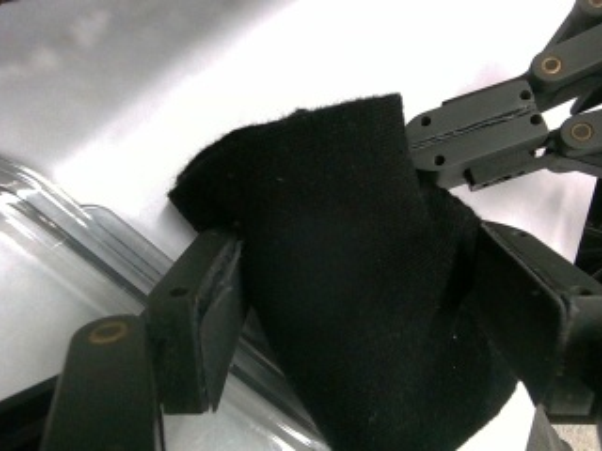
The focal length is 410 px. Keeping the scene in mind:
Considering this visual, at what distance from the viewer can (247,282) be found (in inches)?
3.44

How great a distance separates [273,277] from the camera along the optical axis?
8.4cm

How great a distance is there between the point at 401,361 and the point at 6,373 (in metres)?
0.082

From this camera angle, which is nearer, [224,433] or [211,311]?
[211,311]

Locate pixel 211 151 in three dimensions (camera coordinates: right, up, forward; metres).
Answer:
(-0.018, 0.015, 0.085)

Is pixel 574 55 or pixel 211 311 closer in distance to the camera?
pixel 211 311

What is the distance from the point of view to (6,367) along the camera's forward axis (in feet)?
0.271

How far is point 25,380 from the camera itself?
83mm

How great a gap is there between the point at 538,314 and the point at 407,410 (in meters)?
0.045

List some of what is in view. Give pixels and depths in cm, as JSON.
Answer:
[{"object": "cloth", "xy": [345, 273], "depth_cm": 8.5}]

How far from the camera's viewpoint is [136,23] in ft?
0.367

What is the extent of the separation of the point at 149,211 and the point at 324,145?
1.94 inches

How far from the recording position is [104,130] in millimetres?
102

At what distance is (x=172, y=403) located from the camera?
0.065m

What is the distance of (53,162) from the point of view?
0.310 ft

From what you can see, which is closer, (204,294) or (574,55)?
(204,294)

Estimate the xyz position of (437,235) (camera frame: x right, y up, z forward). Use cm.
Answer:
(3.0, -0.2, 8.9)

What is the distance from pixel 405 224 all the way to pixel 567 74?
0.062 m
